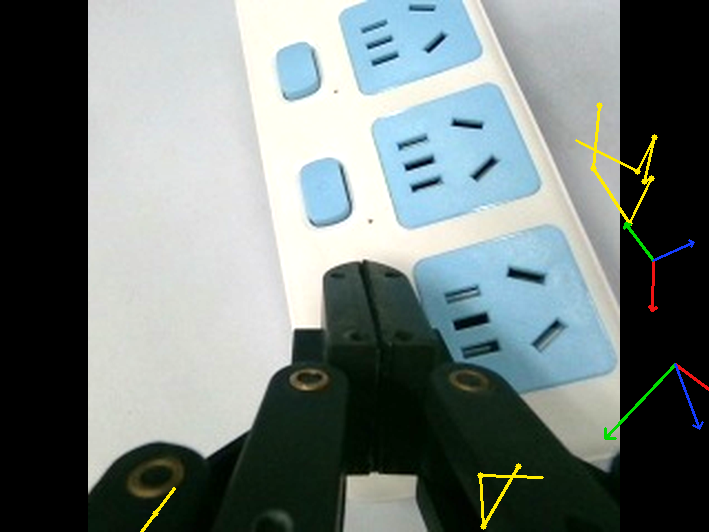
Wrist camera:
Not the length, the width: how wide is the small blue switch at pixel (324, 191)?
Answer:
0.011 m
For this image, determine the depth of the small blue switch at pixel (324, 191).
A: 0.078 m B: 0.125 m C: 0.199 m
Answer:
B
